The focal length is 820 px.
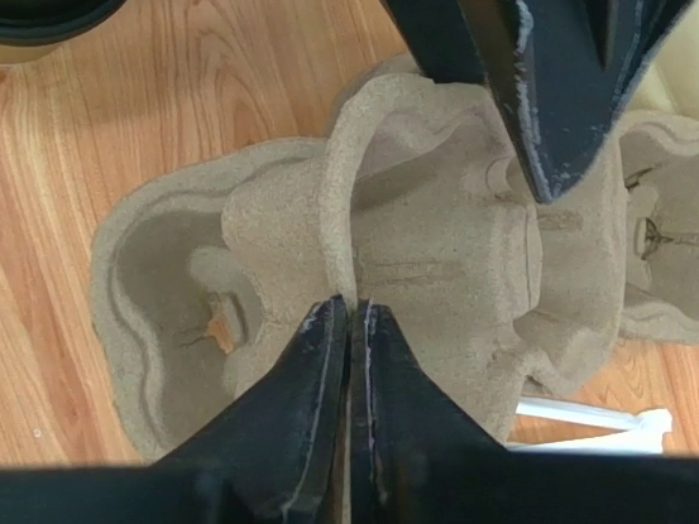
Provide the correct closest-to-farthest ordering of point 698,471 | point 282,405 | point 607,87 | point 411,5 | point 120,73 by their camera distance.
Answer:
point 698,471, point 282,405, point 607,87, point 411,5, point 120,73

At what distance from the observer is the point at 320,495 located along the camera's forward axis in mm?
73

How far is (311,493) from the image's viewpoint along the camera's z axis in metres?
0.070

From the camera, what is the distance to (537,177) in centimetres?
18.5

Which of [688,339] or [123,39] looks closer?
[123,39]

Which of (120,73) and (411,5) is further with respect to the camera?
(120,73)

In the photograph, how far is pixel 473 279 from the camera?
20.3 cm

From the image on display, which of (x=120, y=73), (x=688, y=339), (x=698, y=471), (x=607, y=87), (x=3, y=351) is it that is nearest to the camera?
(x=698, y=471)

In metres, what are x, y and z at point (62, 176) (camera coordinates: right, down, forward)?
(-0.120, -0.036, 0.339)

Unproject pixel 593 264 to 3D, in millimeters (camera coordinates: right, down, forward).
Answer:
(77, 1, 258)

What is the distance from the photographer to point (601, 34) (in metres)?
0.165

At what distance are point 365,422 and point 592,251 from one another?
184 mm

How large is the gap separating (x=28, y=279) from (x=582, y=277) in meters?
0.218

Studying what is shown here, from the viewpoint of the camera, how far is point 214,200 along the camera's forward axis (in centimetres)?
17.7

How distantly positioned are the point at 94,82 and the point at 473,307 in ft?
0.717

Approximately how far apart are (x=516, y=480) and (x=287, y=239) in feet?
0.431

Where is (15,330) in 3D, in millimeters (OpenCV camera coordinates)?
(-135, 27, 330)

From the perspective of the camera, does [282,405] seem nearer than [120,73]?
Yes

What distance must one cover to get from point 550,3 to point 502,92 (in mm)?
22

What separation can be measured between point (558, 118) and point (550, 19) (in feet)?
0.085

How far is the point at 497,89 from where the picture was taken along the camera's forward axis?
0.554ft

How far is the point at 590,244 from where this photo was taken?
0.258 m

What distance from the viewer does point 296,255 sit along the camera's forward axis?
6.39 inches
